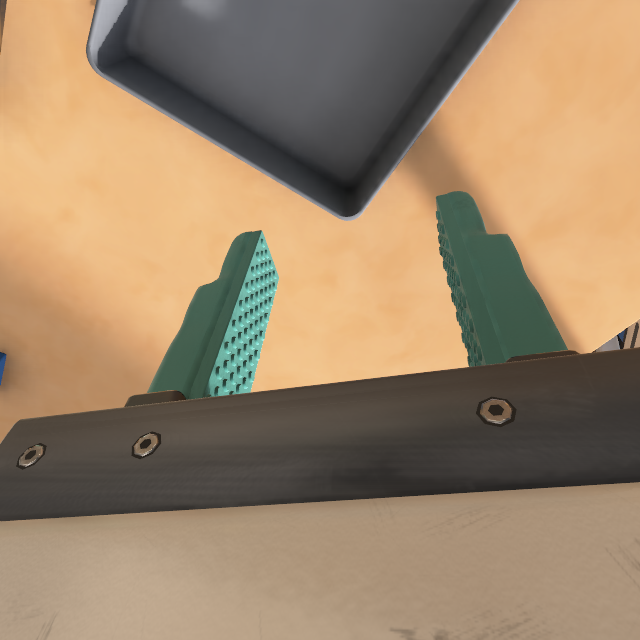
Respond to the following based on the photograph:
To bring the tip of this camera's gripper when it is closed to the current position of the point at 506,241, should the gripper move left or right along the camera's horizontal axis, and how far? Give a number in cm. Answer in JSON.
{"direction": "right", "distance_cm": 3.5}

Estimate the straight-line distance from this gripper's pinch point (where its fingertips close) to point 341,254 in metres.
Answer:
0.19

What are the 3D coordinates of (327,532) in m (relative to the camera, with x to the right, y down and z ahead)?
(0.001, 0.024, 0.050)

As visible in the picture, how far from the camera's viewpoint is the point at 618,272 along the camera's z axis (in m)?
0.33

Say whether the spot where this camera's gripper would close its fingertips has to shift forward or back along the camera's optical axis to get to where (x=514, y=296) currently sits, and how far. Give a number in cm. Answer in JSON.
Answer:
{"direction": "back", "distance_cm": 5.7}

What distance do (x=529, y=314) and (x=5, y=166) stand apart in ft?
1.18

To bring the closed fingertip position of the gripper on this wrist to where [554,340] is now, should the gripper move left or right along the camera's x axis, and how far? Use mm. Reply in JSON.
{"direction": "right", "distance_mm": 32}

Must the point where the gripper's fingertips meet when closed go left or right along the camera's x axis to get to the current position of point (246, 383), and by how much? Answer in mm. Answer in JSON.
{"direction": "left", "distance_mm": 29}

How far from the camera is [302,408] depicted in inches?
2.61

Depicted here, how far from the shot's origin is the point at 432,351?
395 mm

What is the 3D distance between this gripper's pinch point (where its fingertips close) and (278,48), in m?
0.16

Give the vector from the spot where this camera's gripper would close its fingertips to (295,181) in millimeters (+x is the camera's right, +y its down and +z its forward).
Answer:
(-24, -53, 109)

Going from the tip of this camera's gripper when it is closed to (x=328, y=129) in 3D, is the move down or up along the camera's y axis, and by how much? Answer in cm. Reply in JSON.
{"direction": "up", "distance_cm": 8.8}

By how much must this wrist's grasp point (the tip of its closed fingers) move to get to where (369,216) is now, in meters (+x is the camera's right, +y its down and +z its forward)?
(0.024, -0.046, 0.169)

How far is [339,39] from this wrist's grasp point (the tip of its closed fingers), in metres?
0.15

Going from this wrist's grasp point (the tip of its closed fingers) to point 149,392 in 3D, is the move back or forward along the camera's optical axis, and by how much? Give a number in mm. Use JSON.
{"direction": "back", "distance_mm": 52}

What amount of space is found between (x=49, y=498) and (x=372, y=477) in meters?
0.05

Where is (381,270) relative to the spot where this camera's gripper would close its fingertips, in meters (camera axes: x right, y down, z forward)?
(0.037, -0.011, 0.196)

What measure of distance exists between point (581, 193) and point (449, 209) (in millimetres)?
222

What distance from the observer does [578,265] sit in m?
0.33
